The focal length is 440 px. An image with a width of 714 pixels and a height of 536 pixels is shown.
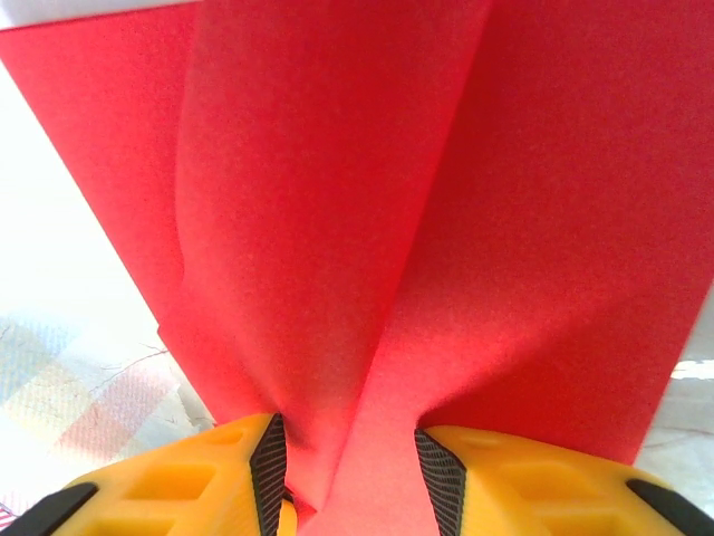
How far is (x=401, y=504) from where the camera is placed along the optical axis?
10.4 cm

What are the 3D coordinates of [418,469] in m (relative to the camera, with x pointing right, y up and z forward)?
(0.014, -0.041, 0.090)

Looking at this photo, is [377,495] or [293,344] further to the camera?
[377,495]

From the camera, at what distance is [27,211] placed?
82 millimetres

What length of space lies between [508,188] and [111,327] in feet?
0.303

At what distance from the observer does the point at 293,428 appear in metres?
0.095

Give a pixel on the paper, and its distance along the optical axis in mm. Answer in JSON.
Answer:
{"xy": [368, 223], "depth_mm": 55}

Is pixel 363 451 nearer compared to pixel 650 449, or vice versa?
pixel 650 449

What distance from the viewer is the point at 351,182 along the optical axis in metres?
0.052

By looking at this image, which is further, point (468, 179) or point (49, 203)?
point (49, 203)

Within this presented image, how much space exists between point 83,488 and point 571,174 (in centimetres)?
7.5

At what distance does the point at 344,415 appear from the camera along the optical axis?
87 millimetres

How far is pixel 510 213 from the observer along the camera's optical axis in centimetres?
4.8

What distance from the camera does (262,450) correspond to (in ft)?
0.247

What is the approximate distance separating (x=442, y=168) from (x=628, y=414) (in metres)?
0.044

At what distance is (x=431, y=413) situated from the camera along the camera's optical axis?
0.252 ft

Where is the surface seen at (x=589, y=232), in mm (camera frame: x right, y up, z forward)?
(26, 4, 47)
